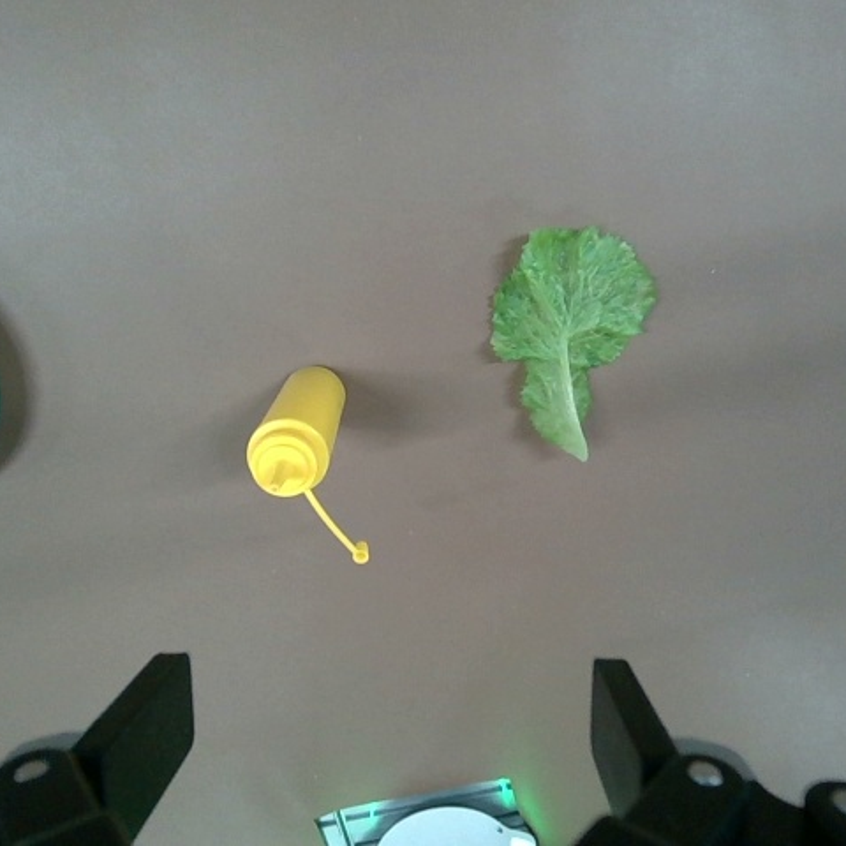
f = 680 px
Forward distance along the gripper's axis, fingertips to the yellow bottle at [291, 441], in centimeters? 22.7 centimeters
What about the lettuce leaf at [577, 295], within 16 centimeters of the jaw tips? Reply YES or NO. NO
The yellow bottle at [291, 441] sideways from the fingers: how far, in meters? Left by 0.073 meters
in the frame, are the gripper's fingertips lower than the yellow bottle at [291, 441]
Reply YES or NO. YES
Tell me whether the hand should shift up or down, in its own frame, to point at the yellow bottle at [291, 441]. Up
